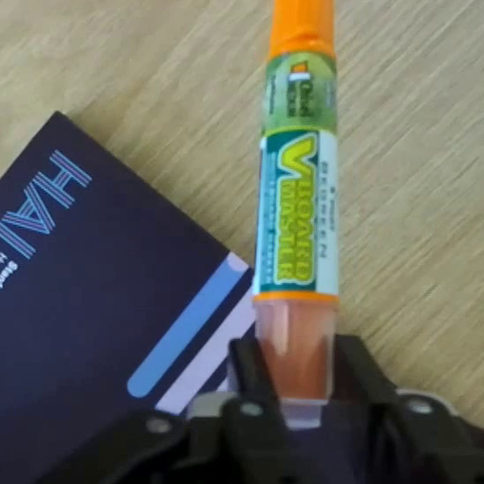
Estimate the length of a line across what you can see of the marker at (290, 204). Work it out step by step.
Actual size ≈ 2.0 cm
Opposite edges: (259, 204), (336, 204)
Size in pixels = 336 - 259 = 77 px
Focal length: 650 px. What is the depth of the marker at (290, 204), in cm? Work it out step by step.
Distance from the camera = focal length · actual size / size in pixels = 650 · 2.0 / 77 = 16.9 cm
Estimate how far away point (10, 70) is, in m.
0.24
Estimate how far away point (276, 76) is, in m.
0.18
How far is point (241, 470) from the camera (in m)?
0.10
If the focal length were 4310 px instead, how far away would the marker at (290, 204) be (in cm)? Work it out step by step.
Distance from the camera = focal length · actual size / size in pixels = 4310 · 2.0 / 77 = 111.9 cm
